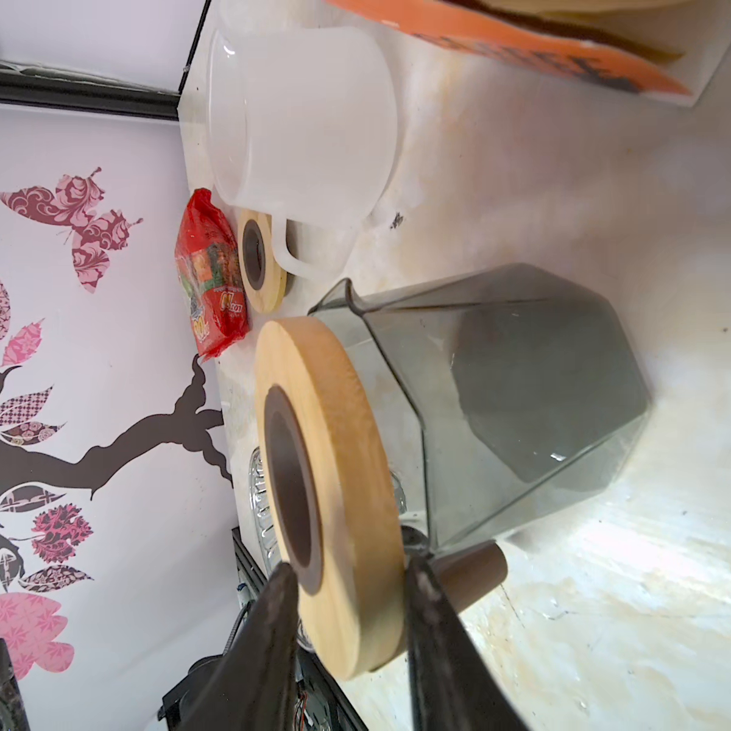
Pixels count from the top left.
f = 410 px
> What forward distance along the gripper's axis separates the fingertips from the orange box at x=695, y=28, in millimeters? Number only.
77
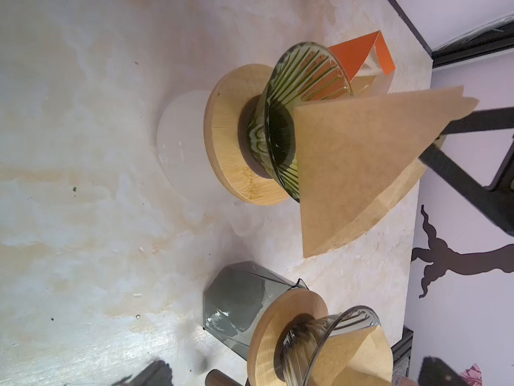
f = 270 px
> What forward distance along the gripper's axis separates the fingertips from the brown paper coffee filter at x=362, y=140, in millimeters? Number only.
102
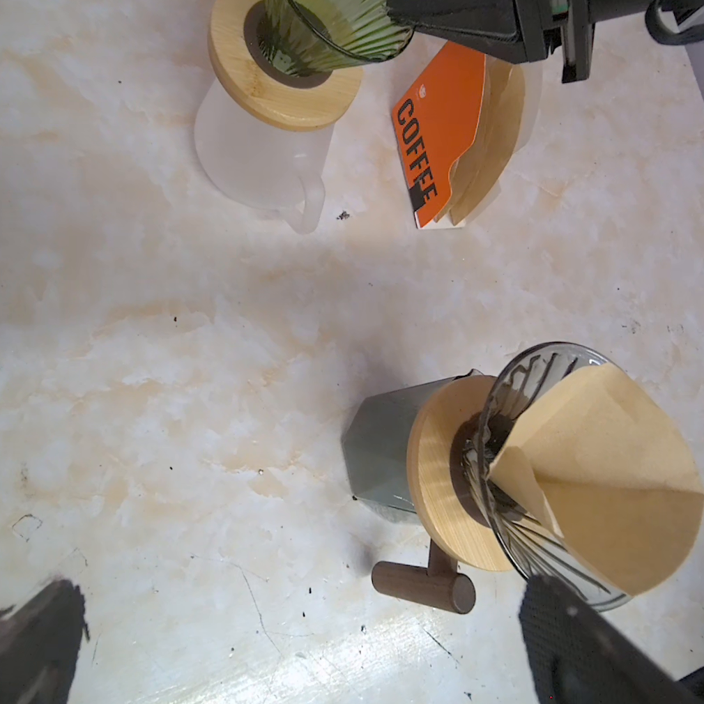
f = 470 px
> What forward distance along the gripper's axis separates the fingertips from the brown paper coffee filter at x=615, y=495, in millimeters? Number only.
113
